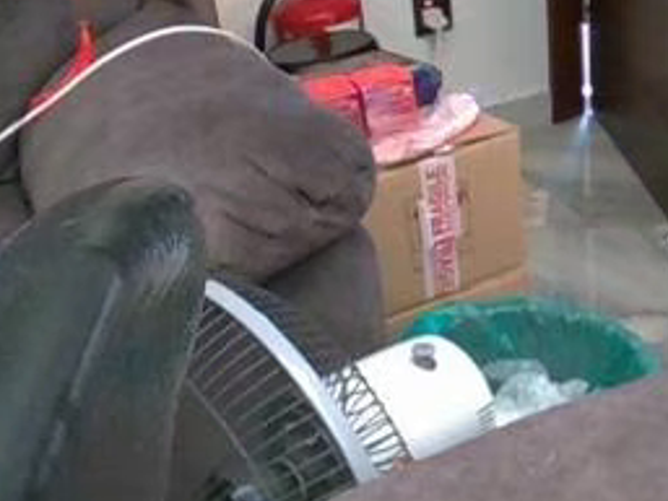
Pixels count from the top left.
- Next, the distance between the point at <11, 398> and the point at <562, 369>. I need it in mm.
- Approximately 1091mm
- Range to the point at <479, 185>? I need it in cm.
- Approximately 119.4cm
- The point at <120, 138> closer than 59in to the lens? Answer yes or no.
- Yes
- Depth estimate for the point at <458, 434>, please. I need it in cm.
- Approximately 77.9cm
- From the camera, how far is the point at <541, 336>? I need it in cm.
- Approximately 112.0cm
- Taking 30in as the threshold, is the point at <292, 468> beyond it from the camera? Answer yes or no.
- No
